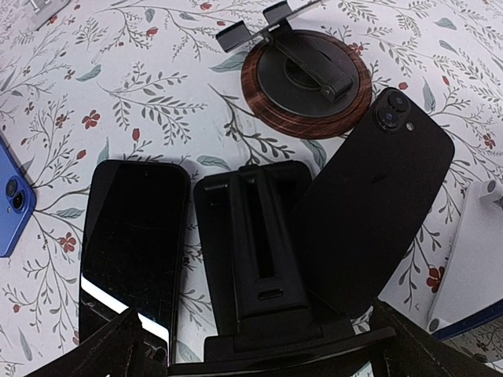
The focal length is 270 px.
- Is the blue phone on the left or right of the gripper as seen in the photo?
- left
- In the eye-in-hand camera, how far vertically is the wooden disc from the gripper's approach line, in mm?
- up by 52 millimeters
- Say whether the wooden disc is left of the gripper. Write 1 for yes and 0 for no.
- 0
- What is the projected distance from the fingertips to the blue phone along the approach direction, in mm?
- about 83 millimeters
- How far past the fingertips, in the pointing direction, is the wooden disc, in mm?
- about 100 millimeters
